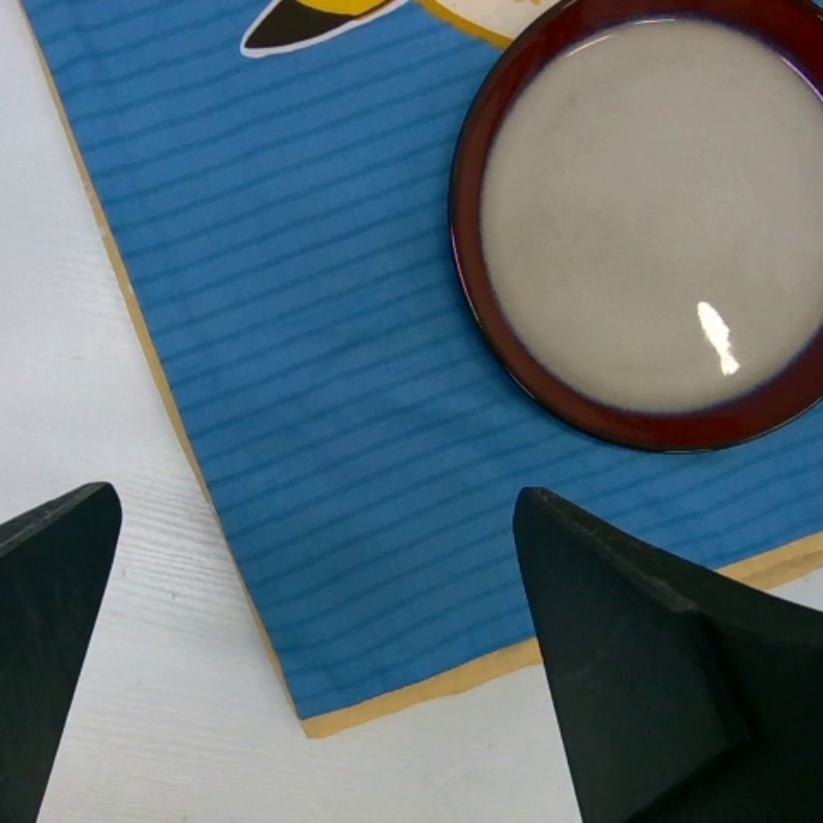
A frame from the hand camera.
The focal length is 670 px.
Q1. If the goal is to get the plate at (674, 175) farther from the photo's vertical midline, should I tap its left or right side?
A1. left

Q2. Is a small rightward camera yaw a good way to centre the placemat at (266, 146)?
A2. no

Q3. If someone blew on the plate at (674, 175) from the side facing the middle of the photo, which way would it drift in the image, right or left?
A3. right

